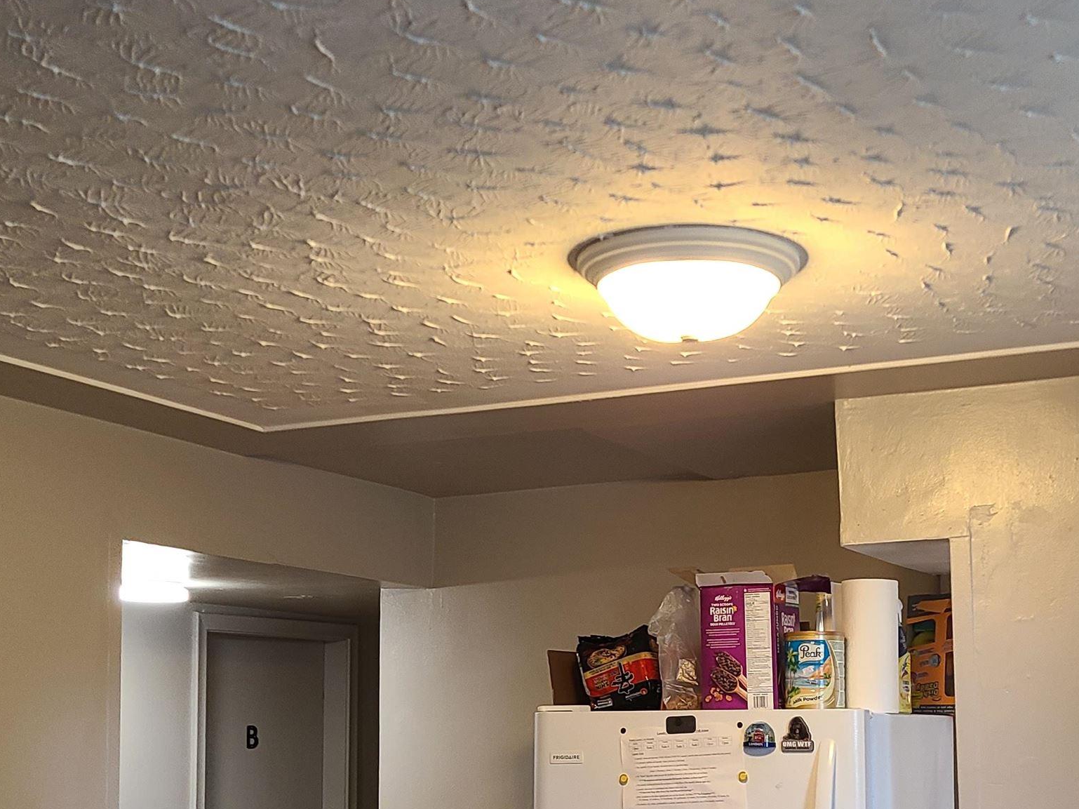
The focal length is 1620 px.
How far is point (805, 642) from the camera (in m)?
3.515
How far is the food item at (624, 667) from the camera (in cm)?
359.2
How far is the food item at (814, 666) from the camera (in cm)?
343.3
